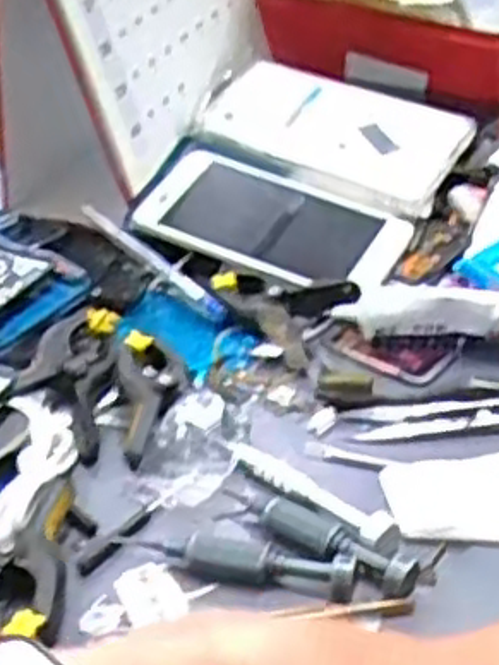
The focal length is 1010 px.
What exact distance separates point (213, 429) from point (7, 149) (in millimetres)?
284

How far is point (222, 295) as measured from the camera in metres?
0.58

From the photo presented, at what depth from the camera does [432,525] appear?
43.9cm

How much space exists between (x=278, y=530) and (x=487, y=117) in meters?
0.37

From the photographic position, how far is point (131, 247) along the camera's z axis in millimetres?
621

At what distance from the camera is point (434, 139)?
0.65 m

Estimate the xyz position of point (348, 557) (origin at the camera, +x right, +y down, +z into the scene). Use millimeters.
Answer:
(42, 95, 416)

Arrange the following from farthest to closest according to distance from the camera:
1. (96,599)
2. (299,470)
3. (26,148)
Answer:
(26,148)
(299,470)
(96,599)

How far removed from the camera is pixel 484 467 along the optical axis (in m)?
0.47

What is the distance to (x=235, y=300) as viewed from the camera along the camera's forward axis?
1.870 ft

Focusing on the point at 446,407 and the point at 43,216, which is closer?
the point at 446,407

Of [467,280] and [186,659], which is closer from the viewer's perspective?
[186,659]

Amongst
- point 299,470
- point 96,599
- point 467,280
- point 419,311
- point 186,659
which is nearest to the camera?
point 186,659

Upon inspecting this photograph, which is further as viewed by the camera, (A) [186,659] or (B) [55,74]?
(B) [55,74]

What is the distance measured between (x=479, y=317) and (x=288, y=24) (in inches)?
13.74

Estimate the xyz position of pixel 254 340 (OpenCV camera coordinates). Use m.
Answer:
(0.004, 0.005, 0.558)

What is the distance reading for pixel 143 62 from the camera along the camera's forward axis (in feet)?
2.18

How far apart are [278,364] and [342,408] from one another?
0.166ft

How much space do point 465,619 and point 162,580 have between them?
0.13 m

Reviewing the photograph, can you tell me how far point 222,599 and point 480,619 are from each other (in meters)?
0.11

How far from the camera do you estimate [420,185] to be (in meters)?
0.64

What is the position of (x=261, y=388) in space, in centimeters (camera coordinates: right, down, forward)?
(0.7, 3.0, 53.0)

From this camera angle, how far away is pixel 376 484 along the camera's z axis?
465 mm
